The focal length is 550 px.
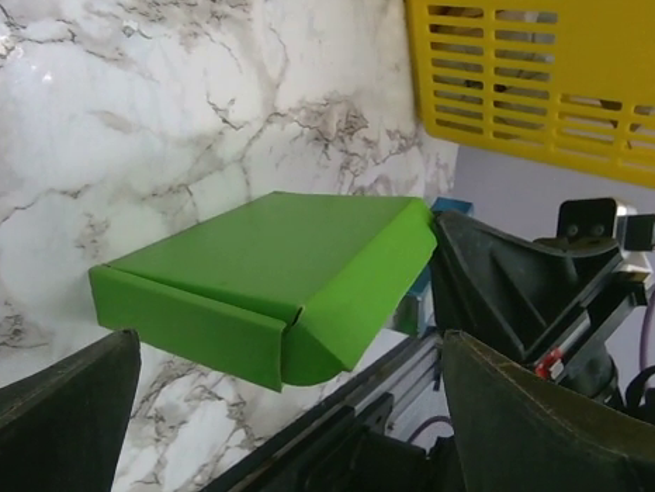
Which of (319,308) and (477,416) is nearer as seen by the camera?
(477,416)

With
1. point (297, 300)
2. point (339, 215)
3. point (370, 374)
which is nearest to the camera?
point (297, 300)

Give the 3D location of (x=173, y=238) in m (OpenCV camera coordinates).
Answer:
(-0.064, -0.003, 0.228)

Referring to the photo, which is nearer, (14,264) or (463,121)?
(14,264)

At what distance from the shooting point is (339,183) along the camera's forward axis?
0.38 metres

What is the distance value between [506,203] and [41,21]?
2.018ft

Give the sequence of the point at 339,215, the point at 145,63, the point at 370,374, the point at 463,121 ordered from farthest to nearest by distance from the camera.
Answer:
1. the point at 370,374
2. the point at 463,121
3. the point at 339,215
4. the point at 145,63

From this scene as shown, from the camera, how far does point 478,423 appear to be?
115 mm

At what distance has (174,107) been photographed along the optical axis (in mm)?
222

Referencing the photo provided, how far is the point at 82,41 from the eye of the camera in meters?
0.18

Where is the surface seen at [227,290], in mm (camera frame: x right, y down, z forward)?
(-32, 14, 175)

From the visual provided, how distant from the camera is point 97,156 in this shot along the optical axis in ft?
0.62

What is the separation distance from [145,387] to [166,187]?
86 millimetres

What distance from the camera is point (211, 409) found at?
0.28 meters

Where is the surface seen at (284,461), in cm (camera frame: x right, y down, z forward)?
(-3.0, 15.0, 37.3)

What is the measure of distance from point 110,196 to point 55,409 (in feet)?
0.38

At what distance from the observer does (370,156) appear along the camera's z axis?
1.372 ft

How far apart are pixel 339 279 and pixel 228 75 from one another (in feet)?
0.40

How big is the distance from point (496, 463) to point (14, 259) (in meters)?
0.15

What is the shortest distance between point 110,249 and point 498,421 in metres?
0.15

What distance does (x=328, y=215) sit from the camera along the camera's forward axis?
24.7 cm

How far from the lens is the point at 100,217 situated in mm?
196

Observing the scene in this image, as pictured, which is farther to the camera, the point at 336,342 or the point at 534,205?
the point at 534,205
